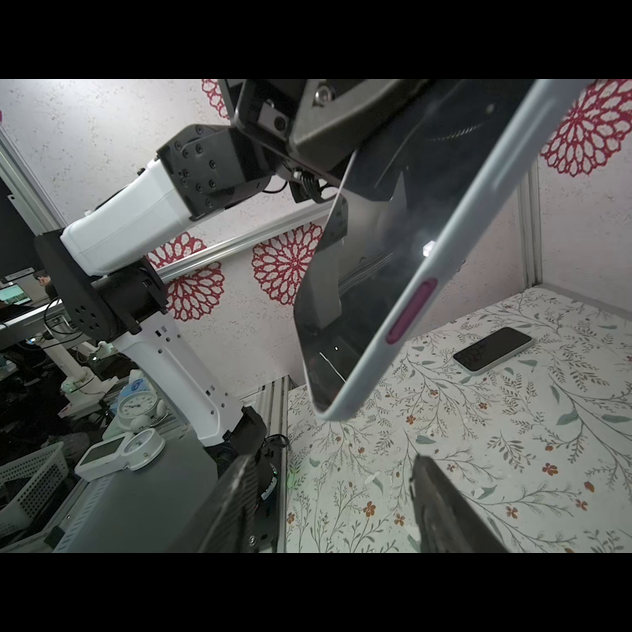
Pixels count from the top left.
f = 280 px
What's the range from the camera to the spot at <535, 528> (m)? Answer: Roughly 0.312 m from the viewpoint.
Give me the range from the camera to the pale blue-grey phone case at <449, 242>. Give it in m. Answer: It's 0.064 m away.
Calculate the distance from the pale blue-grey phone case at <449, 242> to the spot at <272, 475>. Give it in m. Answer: roughly 0.532 m
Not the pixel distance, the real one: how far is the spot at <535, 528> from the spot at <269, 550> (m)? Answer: Approximately 0.350 m.
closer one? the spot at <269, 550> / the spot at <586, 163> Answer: The spot at <269, 550> is closer to the camera.
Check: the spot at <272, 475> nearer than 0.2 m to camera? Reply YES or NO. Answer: NO
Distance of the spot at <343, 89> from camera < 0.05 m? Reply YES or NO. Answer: NO
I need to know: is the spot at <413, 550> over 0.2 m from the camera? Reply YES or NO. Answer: YES
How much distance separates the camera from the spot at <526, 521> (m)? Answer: Maybe 0.320 m.
